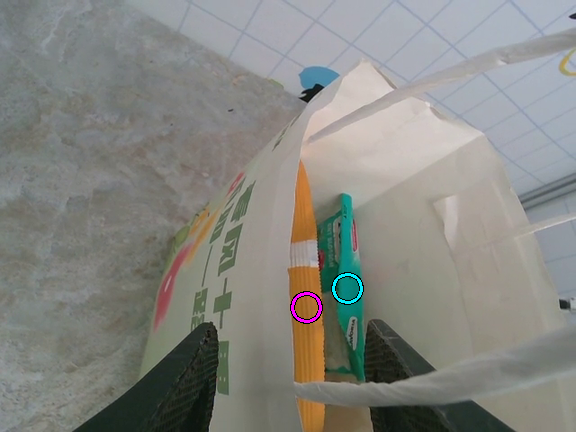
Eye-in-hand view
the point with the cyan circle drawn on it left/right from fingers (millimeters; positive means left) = -42
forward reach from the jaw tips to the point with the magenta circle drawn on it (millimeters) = 53
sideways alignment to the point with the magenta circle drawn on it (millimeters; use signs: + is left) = -7
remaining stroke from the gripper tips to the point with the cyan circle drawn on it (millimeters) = 135
